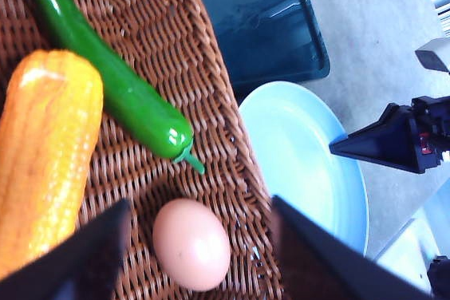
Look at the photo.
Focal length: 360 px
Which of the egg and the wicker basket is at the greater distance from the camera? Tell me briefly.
The wicker basket is farther.
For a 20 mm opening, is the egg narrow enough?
Nope.
